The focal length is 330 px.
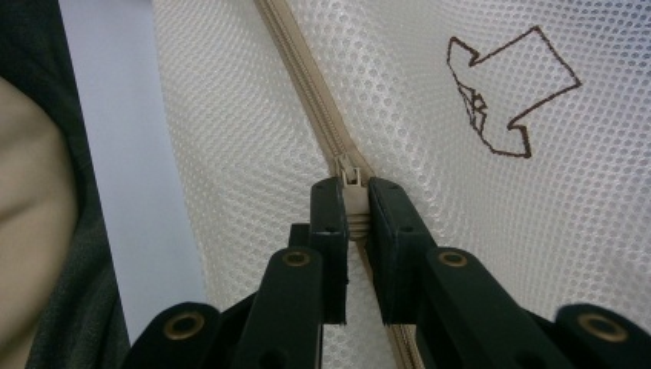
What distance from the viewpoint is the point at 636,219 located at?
12.5cm

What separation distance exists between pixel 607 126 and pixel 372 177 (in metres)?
0.119

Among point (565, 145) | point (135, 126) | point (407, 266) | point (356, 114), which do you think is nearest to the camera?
point (407, 266)

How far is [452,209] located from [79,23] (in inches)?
8.19

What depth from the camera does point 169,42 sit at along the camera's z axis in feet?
0.469

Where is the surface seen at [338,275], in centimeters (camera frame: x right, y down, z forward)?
(0.3, 2.1, 7.6)

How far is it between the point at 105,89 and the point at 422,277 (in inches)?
7.16

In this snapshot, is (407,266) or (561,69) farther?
(561,69)

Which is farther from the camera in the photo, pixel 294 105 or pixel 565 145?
pixel 565 145

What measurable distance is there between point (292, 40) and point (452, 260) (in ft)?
0.259

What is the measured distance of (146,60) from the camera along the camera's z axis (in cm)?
17.7

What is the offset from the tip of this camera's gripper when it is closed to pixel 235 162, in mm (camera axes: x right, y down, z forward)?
(-40, -14, 5)

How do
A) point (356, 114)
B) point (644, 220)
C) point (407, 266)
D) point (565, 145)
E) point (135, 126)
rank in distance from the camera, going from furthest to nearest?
point (135, 126), point (565, 145), point (644, 220), point (356, 114), point (407, 266)

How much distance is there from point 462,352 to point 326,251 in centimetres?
3.4

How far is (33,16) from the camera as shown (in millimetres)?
262

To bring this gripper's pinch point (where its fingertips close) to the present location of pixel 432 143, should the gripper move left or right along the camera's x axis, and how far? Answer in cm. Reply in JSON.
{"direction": "right", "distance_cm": 2.4}

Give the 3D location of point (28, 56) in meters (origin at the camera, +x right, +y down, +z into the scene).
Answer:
(-0.225, -0.097, 0.252)

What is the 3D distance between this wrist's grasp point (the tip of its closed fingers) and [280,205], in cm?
2.4

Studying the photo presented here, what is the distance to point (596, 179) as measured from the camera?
13.4cm

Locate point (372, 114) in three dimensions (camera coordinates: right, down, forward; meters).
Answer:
(0.014, -0.020, 0.097)

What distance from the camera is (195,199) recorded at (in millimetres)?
126

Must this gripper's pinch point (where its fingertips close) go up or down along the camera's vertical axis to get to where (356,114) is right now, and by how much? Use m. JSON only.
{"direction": "up", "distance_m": 0.027}

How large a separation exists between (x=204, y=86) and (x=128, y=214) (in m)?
0.079

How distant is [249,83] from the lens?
0.406 feet

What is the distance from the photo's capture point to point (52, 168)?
0.223 m

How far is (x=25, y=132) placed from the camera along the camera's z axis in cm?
22.3
